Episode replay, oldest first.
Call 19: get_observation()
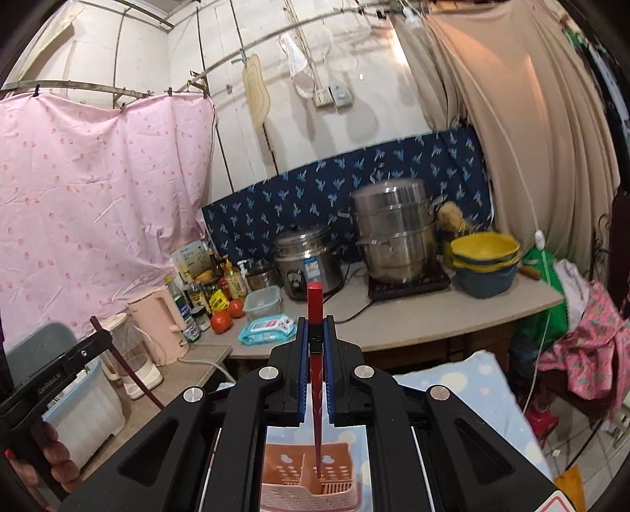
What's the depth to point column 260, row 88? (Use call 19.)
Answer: about 823 mm
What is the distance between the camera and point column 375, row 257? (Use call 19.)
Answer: about 781 mm
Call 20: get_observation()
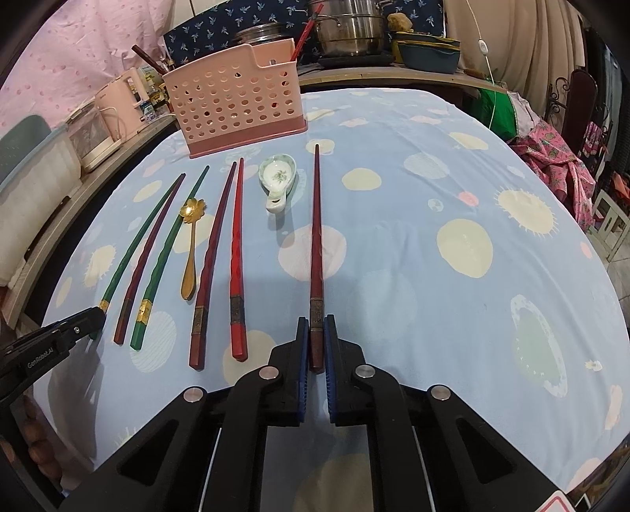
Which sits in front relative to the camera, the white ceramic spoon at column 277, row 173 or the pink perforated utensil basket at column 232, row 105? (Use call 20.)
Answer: the white ceramic spoon
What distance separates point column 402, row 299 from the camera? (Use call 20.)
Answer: about 130 mm
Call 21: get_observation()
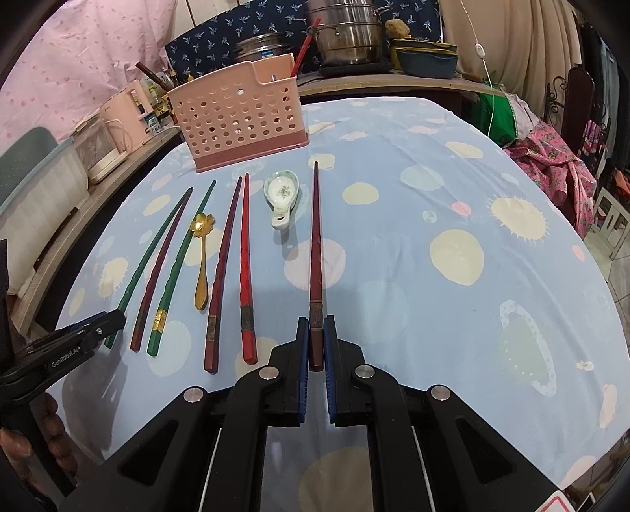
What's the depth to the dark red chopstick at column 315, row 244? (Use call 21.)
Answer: about 188 mm
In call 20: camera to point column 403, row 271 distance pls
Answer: about 141 mm
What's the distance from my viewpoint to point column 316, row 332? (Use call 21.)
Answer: about 124 mm
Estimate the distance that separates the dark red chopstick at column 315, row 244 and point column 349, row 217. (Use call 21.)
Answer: about 41 mm
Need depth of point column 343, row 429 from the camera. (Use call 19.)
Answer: about 388 mm
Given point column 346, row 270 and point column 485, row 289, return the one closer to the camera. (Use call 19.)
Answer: point column 485, row 289
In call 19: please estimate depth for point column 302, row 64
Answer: about 750 mm
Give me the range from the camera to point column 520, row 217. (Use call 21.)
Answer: about 167 mm
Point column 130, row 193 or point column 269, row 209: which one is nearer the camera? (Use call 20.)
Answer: point column 269, row 209
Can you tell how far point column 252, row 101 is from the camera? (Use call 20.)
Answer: about 263 mm
